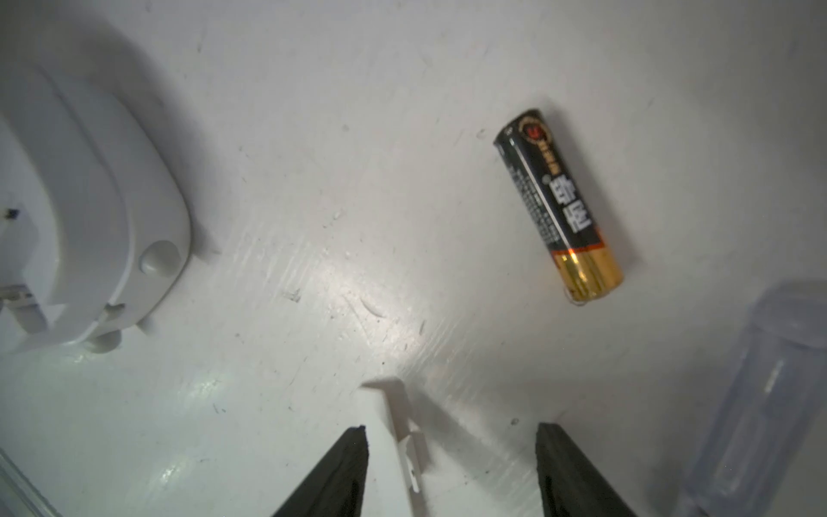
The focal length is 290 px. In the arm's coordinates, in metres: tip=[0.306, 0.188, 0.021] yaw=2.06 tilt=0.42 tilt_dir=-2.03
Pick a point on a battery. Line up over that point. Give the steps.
Battery: at (559, 206)
Where the gripper would land: (441, 410)
Gap right in the image ~ 0.032 m
Gap up in the image ~ 0.067 m
Image right, in the arm's axes = (cos(yaw), sin(yaw)) = (cos(2.06), sin(2.06)) = (-0.470, 0.883)
Image up, in the arm's axes = (-sin(yaw), cos(yaw)) = (-0.883, -0.470)
Move = gap right * image right + gap up * image up = 0.032 * (-0.470, 0.883) + 0.067 * (-0.883, -0.470) = (-0.074, -0.003) m
Target = tip + move = (0.306, 0.188) + (-0.074, -0.003) = (0.232, 0.185) m
Length of the move = sqrt((-0.074)**2 + (-0.003)**2) = 0.074 m
Lined up before the move (within 0.02 m)? 0.074 >= 0.02, so no
